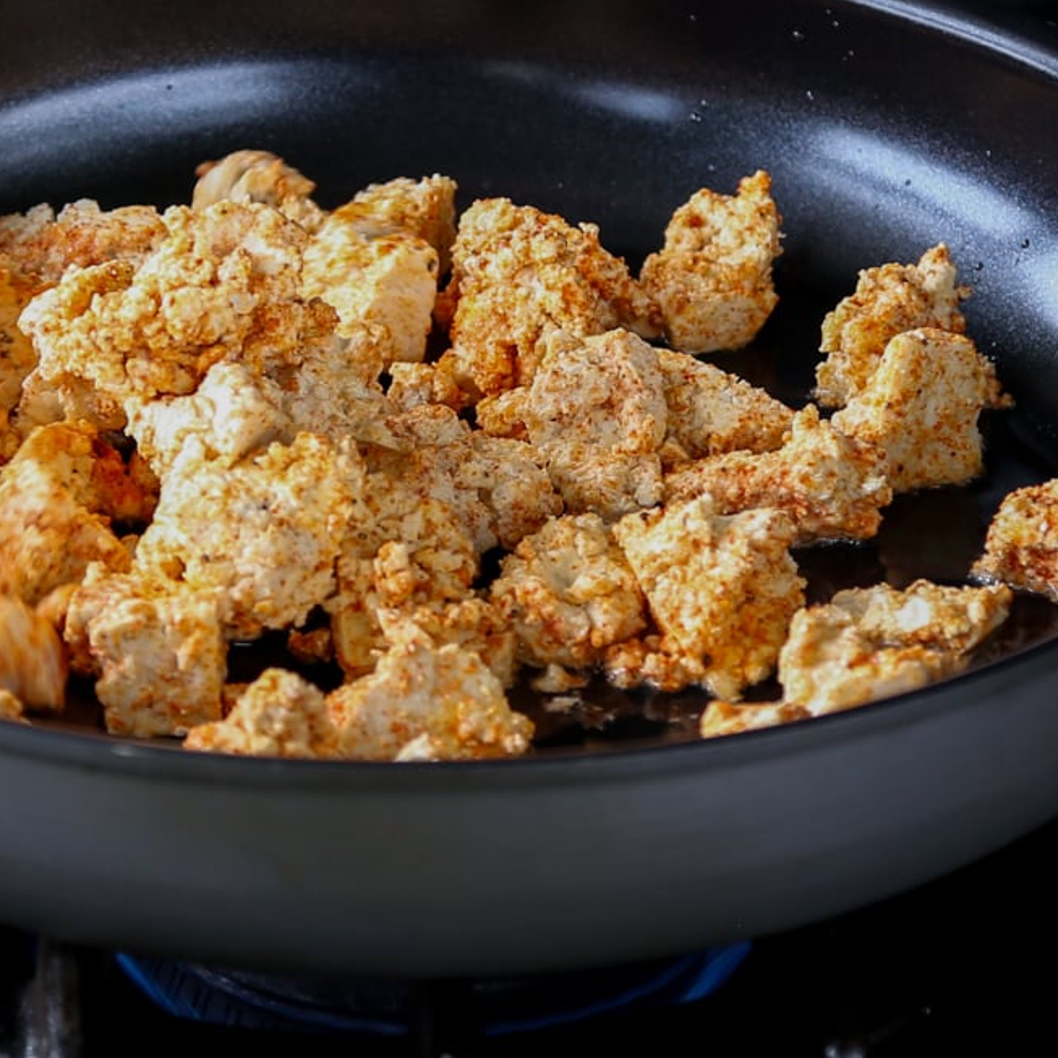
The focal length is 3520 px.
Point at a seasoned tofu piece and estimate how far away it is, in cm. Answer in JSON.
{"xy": [182, 307], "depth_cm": 55.4}
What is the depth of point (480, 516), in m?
0.562
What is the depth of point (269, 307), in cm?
56.1
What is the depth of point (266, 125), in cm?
66.1
